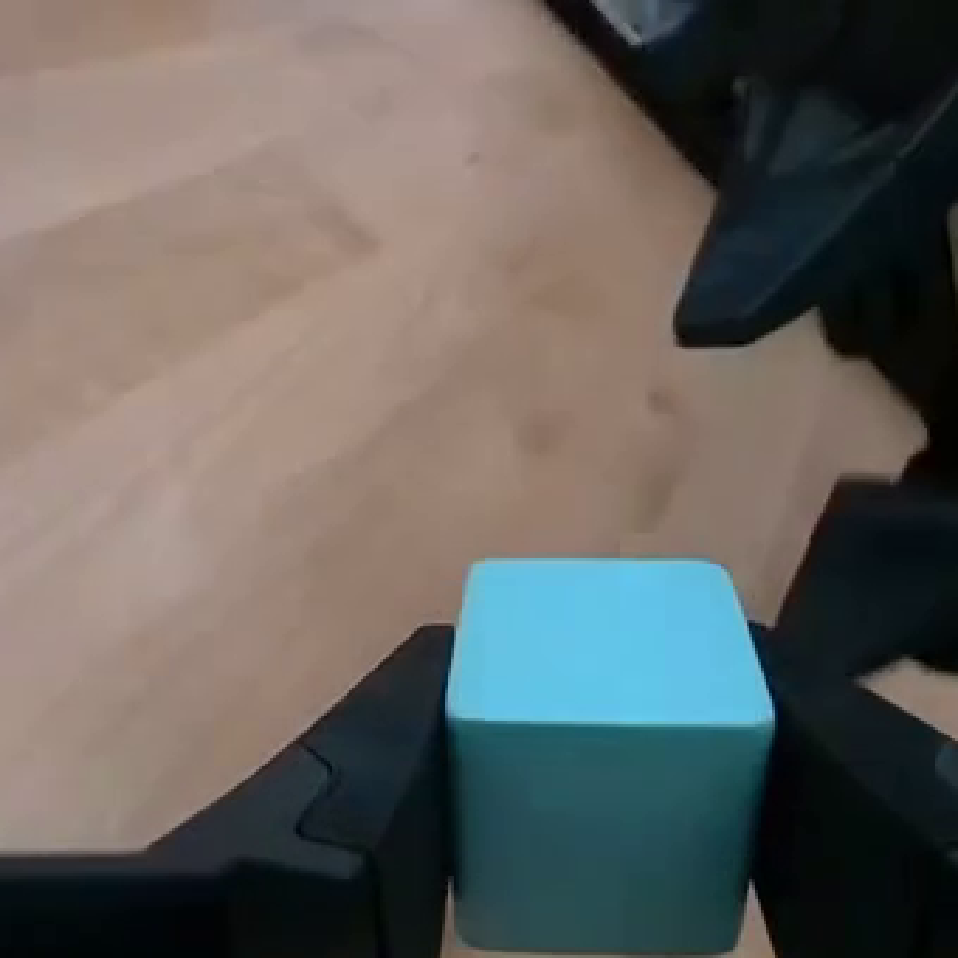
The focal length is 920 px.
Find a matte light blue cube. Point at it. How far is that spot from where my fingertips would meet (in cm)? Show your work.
Where the fingertips would meet: at (577, 676), depth ≈ 11.0 cm
Matte light blue cube: at (607, 686), depth ≈ 8.8 cm
Forward = object depth - fingertip depth = 8.8 - 11.0 = -2.2 cm
Right of the fingertips ≈ 0.1 cm
Down from the fingertips ≈ -0.3 cm
Distance = √(forward² + right² + down²) = √((-2.2)² + 0.1² + (-0.3)²) = 2.2 cm
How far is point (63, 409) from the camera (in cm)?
21.6
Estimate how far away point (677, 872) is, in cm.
8.9
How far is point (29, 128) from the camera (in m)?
0.252
